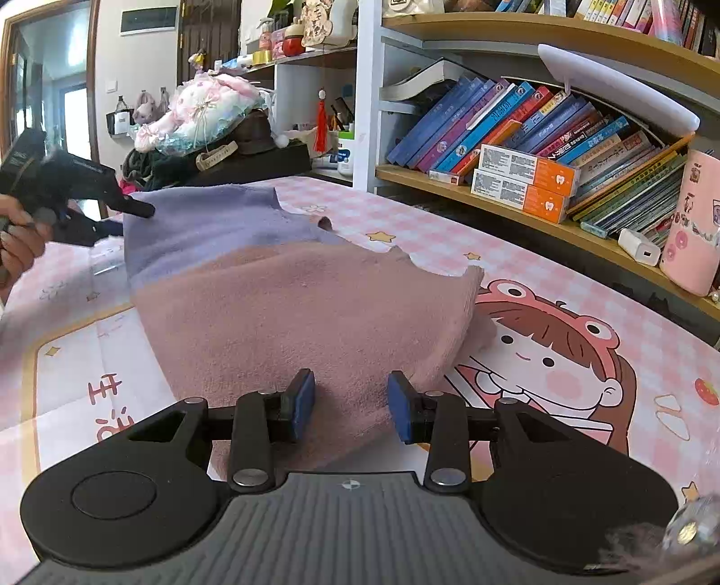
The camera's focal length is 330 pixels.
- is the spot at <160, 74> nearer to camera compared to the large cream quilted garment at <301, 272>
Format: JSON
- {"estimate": null}
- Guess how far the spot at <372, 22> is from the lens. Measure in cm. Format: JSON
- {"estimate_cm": 42.4}
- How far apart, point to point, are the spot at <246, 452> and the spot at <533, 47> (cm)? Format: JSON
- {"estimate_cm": 60.6}
